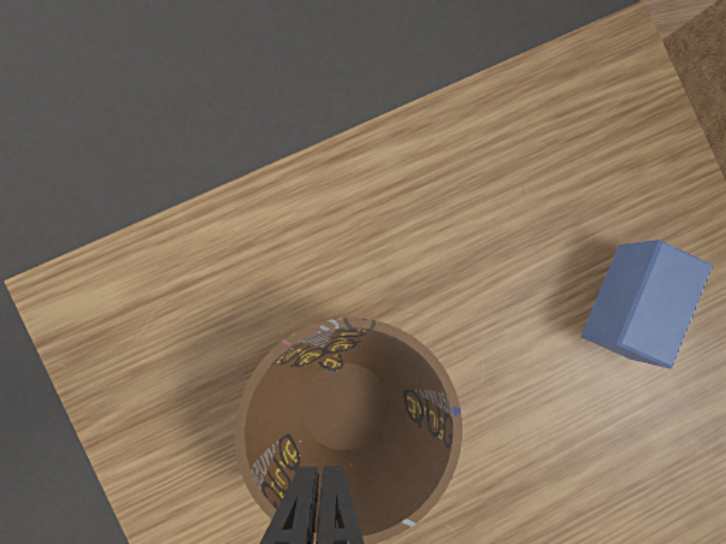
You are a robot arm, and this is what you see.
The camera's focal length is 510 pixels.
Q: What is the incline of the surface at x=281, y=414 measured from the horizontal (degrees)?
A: 55
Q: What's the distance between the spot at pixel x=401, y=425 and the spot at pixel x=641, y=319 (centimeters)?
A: 10.7
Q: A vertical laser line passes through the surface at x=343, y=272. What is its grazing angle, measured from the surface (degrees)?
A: 90
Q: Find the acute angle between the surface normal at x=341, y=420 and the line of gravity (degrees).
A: 0
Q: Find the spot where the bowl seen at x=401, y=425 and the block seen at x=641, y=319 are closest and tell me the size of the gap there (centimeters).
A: 7.2
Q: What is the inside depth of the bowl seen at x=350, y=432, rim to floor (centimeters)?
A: 3.8
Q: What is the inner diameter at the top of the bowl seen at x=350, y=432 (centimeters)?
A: 7.5
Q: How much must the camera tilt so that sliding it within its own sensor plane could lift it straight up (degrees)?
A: 85
